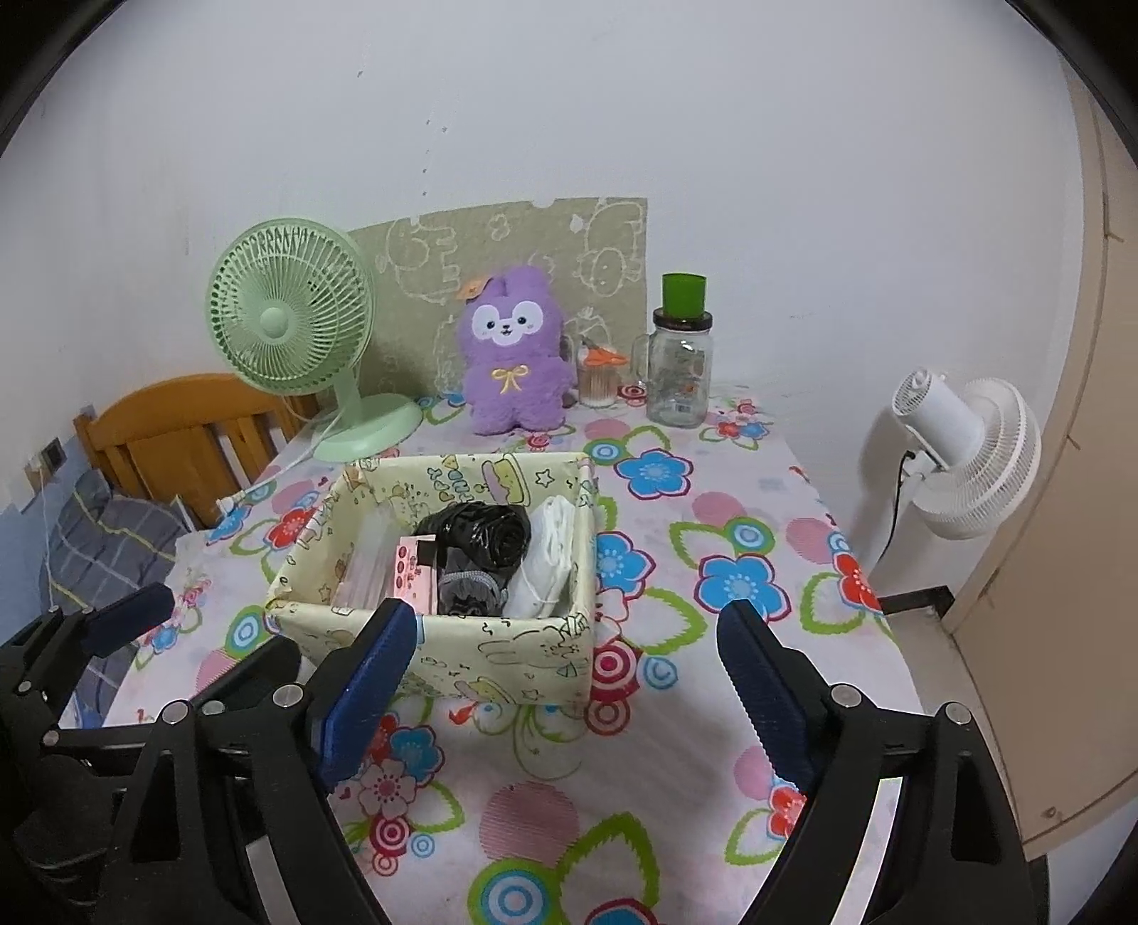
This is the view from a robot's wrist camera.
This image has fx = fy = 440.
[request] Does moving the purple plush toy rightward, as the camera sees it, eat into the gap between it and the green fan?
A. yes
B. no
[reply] B
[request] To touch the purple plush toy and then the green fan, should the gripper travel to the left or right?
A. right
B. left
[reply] B
